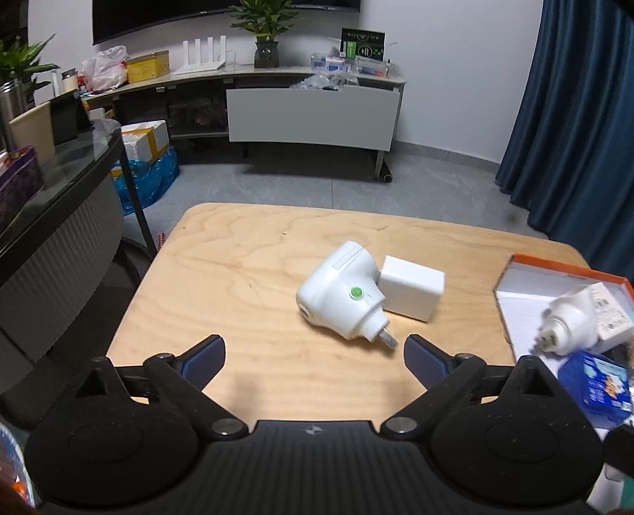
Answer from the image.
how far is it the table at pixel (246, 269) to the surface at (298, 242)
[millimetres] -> 63 mm
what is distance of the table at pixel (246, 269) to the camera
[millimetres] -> 266 mm
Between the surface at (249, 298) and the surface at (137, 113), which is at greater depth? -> the surface at (137, 113)
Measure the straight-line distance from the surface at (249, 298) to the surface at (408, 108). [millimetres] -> 1483 mm
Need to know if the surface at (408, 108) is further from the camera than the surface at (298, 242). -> yes
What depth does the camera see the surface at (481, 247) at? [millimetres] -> 314 mm
